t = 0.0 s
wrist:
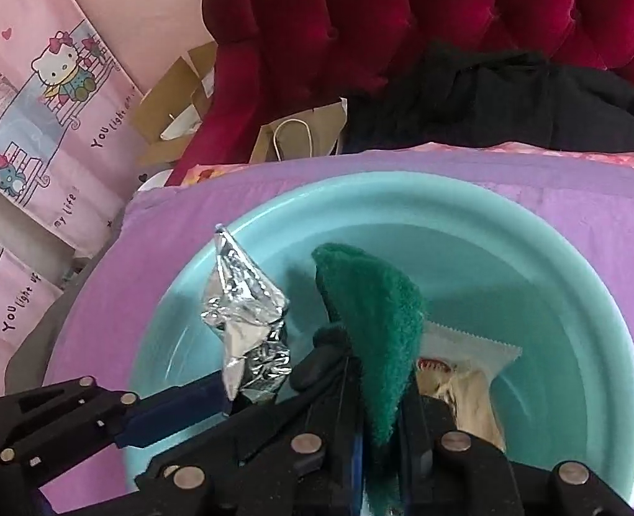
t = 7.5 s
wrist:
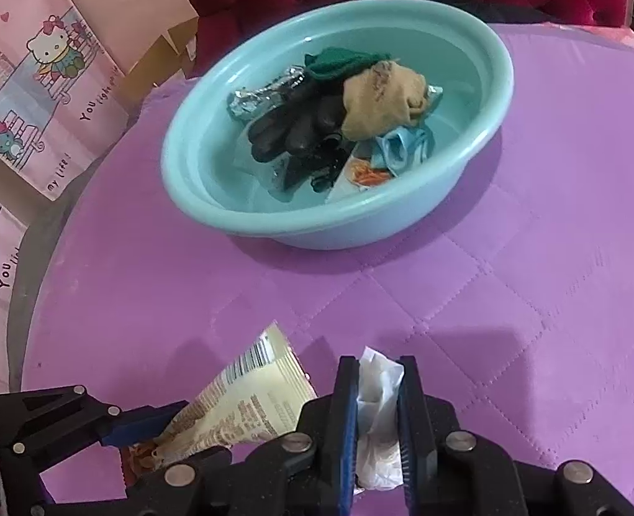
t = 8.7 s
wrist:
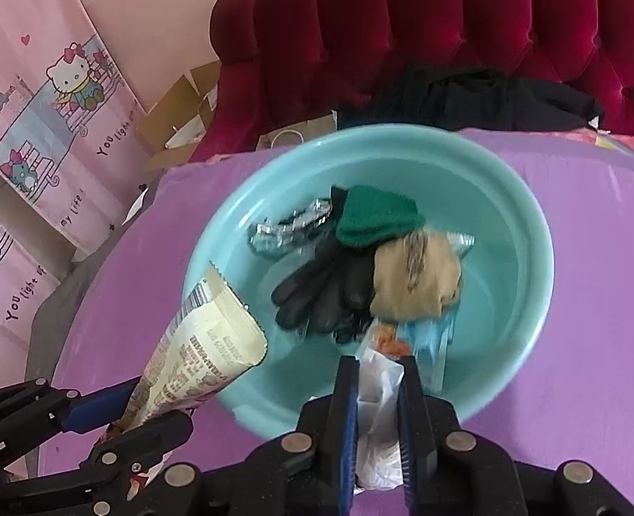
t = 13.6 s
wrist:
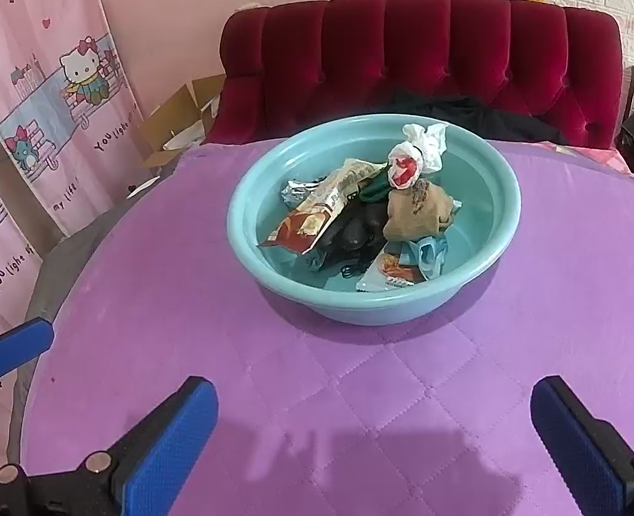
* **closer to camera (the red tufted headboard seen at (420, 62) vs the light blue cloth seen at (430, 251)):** the light blue cloth
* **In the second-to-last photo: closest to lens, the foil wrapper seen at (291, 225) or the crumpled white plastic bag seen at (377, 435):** the crumpled white plastic bag
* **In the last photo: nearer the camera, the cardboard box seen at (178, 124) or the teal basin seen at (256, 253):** the teal basin
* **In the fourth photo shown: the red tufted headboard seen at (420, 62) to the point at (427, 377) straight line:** 93.4 centimetres
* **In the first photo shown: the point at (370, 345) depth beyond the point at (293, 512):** 3.2 centimetres
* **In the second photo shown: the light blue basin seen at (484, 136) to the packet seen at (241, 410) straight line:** 18.5 centimetres
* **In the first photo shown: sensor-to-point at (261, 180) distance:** 38.7 centimetres
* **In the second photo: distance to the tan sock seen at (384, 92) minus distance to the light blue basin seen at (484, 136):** 5.3 centimetres
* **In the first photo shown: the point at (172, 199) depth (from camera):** 42.4 centimetres
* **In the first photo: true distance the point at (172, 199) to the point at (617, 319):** 43.3 centimetres
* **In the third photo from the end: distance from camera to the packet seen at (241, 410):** 17.1 centimetres
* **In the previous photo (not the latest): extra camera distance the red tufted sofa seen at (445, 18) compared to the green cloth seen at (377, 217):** 48.6 centimetres
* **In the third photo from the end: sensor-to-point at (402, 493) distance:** 19.2 centimetres
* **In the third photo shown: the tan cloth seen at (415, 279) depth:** 23.6 centimetres
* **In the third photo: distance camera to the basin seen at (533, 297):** 19.4 centimetres
